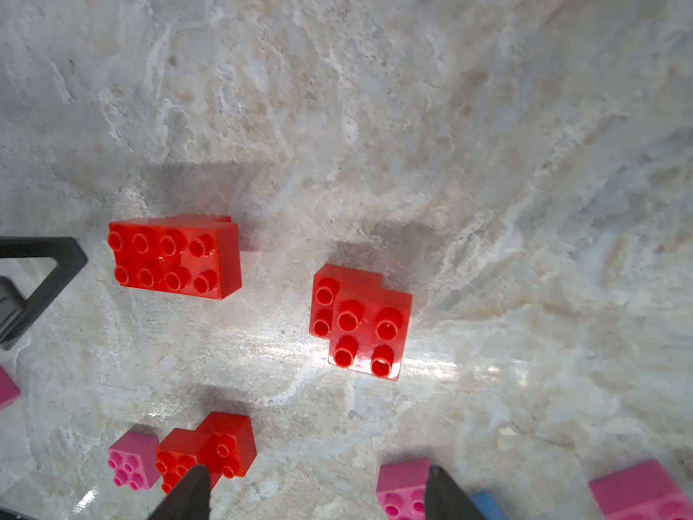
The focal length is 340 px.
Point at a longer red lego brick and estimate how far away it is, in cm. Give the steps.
Position in the image: (178, 254)
Edge pixels: (114, 256), (239, 256)
Apparent size = 239 − 114 = 125 px
Real size ≈ 6.5 cm
Depth = focal length × real size ÷ apparent size = 340 × 6.5 ÷ 125 = 17.7 cm
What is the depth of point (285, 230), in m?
0.18
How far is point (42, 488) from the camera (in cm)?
34.4
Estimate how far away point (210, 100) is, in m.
0.17
